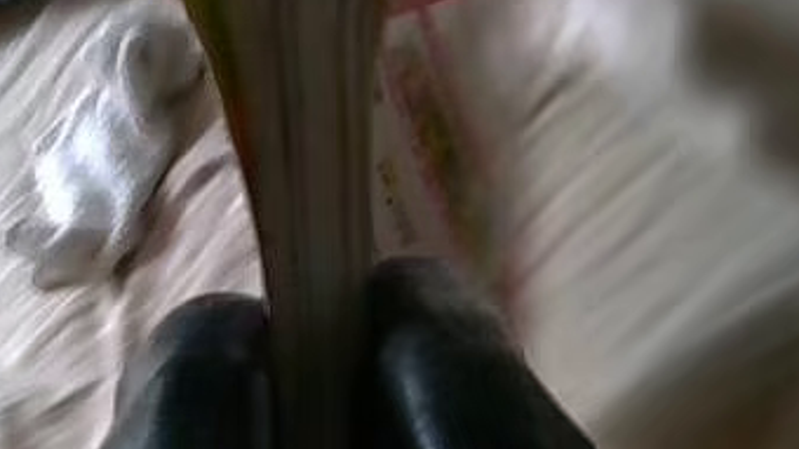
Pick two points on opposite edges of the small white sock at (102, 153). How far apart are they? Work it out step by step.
Physical size ≈ 17.9 cm
Endpoints: (49, 287), (157, 17)
Size in the image = √((157 - 49)² + (287 - 17)²) = 291 px
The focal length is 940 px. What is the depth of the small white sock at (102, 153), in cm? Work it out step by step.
Depth = focal length × physical size / size in the image = 940 × 17.9 / 291 = 57.8 cm
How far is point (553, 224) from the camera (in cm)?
33.7
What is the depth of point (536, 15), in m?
0.329
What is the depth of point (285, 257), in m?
0.090
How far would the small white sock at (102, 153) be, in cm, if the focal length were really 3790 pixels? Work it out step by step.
Depth = focal length × physical size / size in the image = 3790 × 17.9 / 291 = 233.1 cm
